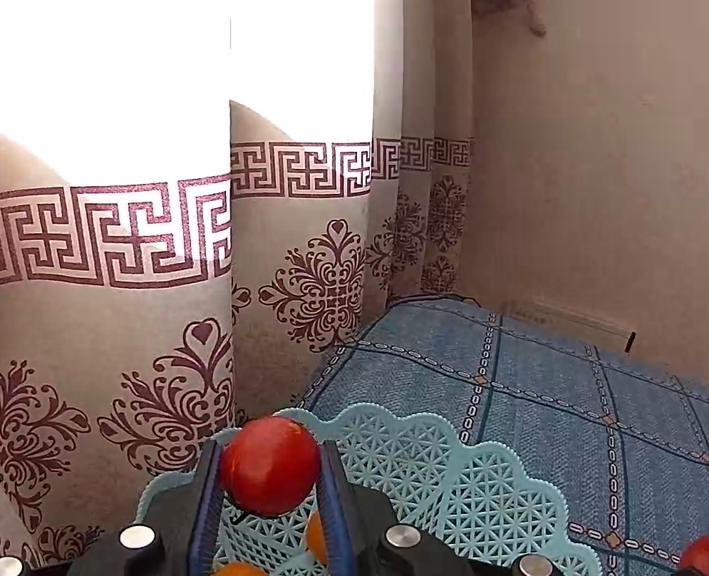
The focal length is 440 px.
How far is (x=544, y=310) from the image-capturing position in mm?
1204

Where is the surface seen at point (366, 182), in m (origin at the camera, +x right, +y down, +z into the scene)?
(0.014, -0.100, 0.408)

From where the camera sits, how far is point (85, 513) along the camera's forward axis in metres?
0.246

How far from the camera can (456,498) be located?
0.220m

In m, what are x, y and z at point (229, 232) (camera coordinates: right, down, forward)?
(-0.061, -0.028, 0.209)

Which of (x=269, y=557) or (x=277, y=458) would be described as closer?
(x=277, y=458)

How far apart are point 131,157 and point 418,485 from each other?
0.732ft

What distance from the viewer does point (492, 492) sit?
212 mm

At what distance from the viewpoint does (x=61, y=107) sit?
0.504ft

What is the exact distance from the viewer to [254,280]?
40.6 cm

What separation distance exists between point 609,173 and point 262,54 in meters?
1.045

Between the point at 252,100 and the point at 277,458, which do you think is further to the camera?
the point at 252,100

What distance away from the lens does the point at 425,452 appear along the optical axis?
23.4 cm

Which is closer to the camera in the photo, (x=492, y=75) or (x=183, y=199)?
(x=183, y=199)

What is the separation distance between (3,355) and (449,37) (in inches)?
31.35

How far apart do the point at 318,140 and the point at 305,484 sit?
31.9cm

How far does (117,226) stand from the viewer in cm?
17.2

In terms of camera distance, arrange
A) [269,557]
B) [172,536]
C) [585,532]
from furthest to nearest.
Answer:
1. [585,532]
2. [269,557]
3. [172,536]

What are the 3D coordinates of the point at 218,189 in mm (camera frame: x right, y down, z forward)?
(-61, -46, 193)

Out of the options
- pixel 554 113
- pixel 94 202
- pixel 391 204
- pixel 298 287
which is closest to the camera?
pixel 94 202

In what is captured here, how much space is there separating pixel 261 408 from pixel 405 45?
0.472 meters

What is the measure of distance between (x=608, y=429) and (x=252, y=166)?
0.383m

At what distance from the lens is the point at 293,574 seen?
0.617 ft
